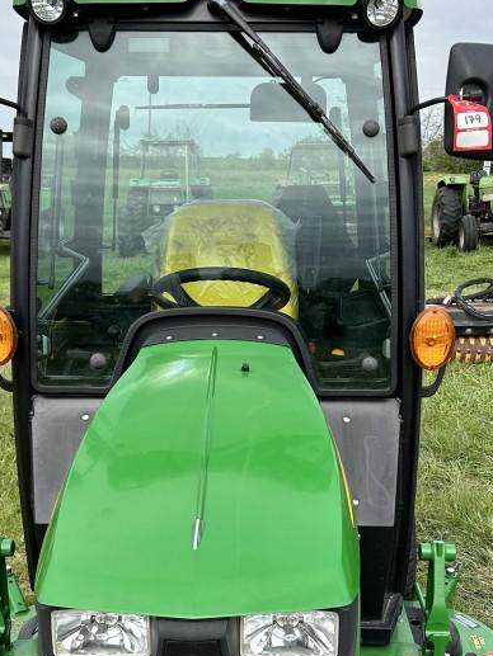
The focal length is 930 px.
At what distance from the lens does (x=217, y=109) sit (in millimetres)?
2884

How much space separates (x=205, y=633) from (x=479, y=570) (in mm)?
2898

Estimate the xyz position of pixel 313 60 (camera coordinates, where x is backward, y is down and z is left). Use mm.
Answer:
(-2763, -753, -189)

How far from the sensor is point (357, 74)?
279 centimetres

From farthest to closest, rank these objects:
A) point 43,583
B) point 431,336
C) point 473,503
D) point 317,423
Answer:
point 473,503 > point 431,336 > point 317,423 > point 43,583

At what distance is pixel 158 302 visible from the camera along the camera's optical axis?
109 inches

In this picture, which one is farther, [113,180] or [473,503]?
[473,503]

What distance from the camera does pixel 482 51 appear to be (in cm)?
252

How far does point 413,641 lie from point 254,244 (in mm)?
1302

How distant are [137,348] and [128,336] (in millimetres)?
45

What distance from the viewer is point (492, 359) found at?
26.8ft

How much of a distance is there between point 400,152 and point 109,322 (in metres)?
0.98

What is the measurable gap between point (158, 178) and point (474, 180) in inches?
598

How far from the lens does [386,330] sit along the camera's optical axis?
279cm

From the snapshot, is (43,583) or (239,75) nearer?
(43,583)

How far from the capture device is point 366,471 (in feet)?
9.00

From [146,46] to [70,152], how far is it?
0.37m

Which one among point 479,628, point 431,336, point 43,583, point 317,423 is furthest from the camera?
point 479,628

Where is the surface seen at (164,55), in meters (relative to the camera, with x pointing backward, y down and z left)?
(-2.79, -0.77, 0.24)

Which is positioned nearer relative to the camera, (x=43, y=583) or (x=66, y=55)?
(x=43, y=583)

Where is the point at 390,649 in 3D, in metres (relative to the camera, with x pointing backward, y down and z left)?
(-2.70, 0.96, -0.43)

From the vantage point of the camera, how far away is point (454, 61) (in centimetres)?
253

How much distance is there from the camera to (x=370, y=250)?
9.19 ft
